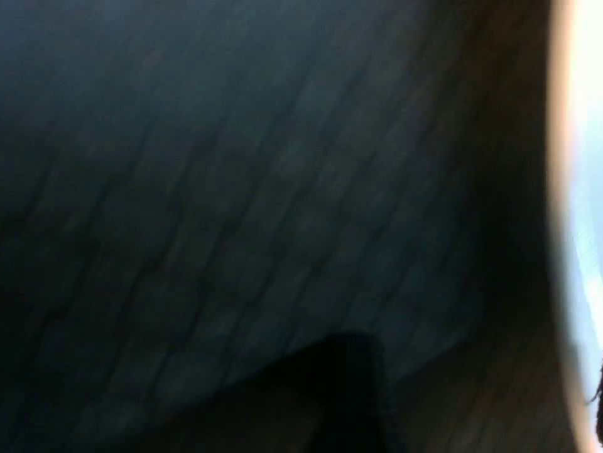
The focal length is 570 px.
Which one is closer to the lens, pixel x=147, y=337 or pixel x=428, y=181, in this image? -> Pixel x=147, y=337, I think.
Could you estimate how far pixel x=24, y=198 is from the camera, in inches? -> Its depth is about 2.9 inches.
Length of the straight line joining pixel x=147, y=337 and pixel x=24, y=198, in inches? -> That's roughly 1.1 inches.
